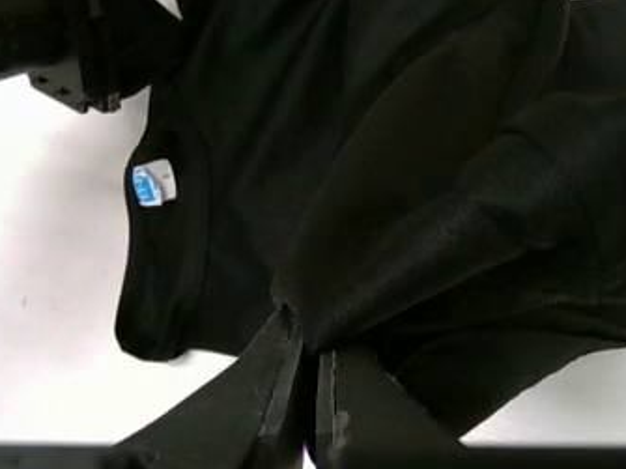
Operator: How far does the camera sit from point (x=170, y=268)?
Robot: About 445 mm
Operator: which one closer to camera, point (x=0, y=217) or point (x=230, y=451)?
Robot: Point (x=230, y=451)
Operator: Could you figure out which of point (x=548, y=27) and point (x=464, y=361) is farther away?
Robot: Point (x=548, y=27)
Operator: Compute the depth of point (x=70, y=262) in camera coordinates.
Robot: About 493 mm
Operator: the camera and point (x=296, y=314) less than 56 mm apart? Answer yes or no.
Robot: No
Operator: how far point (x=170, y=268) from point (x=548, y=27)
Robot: About 252 mm
